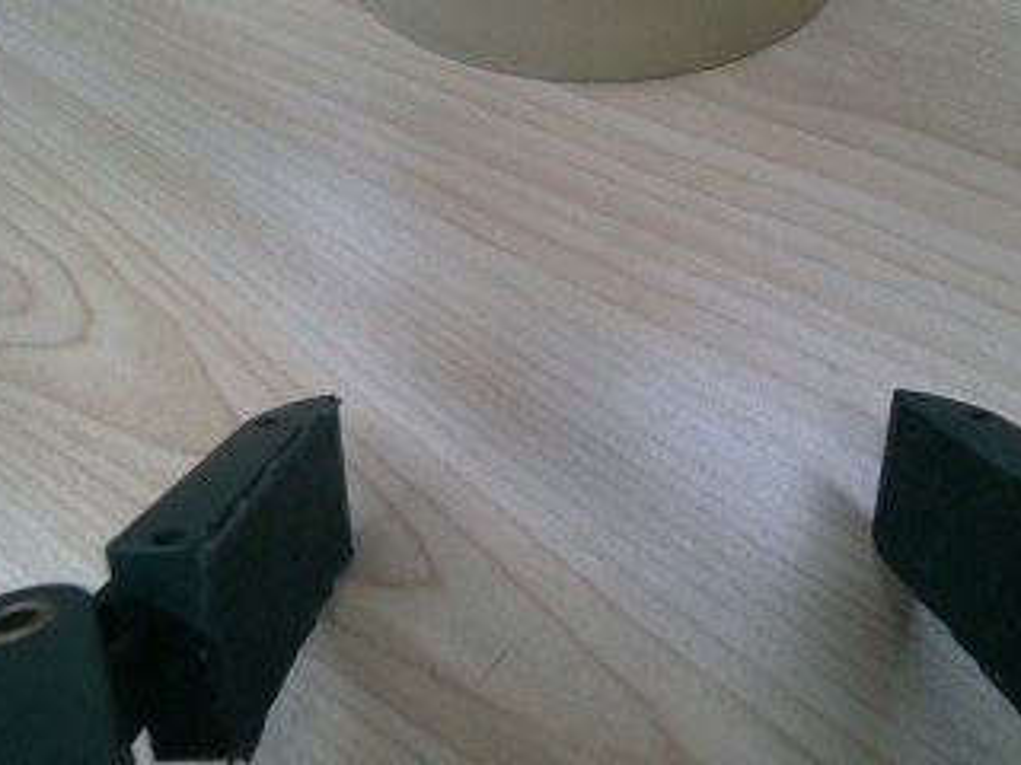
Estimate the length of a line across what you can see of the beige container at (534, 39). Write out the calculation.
Real span ~ 8.1 cm
Edge pixels: (413, 39), (776, 39)
Apparent span = 776 - 413 = 363 px
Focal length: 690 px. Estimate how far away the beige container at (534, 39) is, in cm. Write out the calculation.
Distance from the camera = focal length * real span / apparent span = 690 * 8.1 / 363 = 15.4 cm
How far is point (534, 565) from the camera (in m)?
0.099
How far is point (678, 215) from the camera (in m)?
0.131
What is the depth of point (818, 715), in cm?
8.9
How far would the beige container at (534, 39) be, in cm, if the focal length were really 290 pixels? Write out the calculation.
Distance from the camera = focal length * real span / apparent span = 290 * 8.1 / 363 = 6.5 cm
